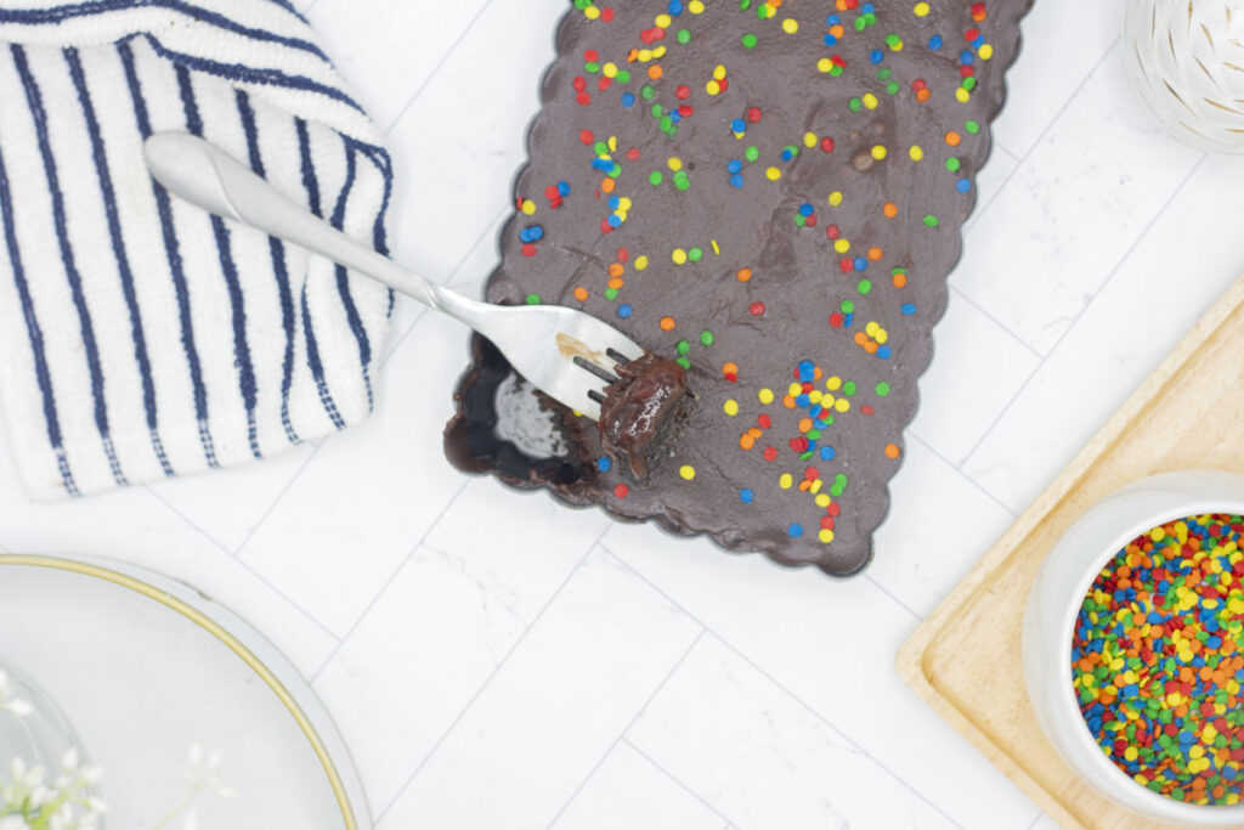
The crumb of chocolate at column 643, row 413 lies at roughly 49 centimetres from the camera.
From the fork handle at column 282, row 215 to the metal fork at column 513, row 331 it is 8 centimetres.
The camera is separated from point column 197, row 495 by 56 centimetres.
The distance between the lens and the metal fork at column 513, row 331 is 51 centimetres.
The depth of point column 533, row 21 is 55 centimetres.
